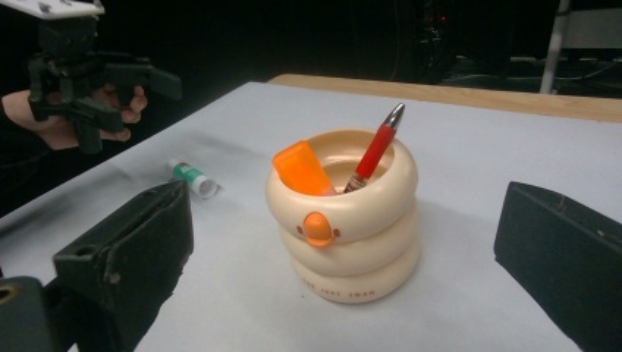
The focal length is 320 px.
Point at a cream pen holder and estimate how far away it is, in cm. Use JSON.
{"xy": [352, 272], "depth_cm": 20.1}
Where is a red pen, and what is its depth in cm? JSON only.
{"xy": [383, 138], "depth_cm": 20.6}
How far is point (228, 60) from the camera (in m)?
0.800
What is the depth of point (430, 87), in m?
0.535
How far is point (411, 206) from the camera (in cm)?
20.6
